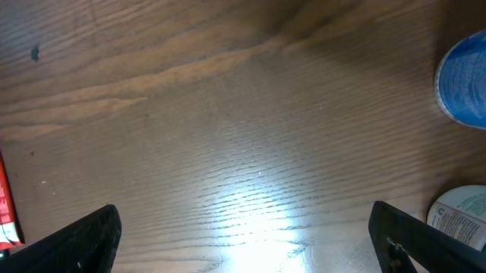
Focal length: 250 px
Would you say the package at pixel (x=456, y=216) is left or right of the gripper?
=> right
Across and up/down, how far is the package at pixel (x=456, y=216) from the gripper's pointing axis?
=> right by 15.4 cm; down by 5.4 cm
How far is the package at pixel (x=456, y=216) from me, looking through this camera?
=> approximately 17.4 cm
